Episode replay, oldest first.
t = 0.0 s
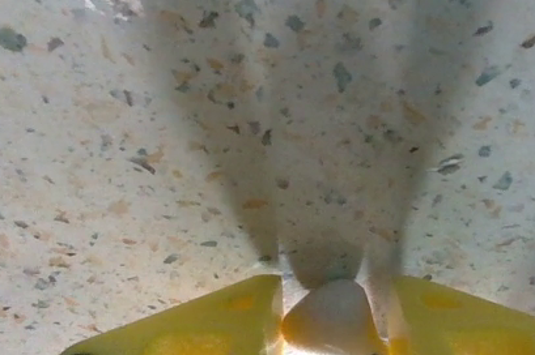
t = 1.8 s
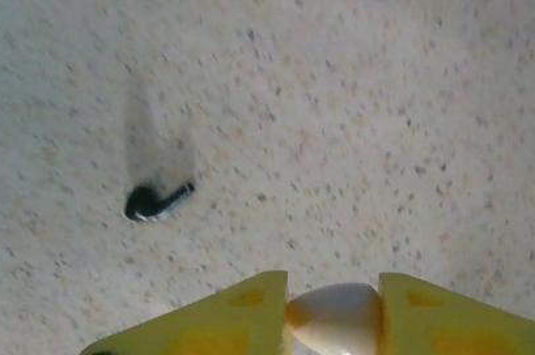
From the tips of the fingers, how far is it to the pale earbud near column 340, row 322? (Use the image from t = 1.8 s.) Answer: About 1.2 cm.
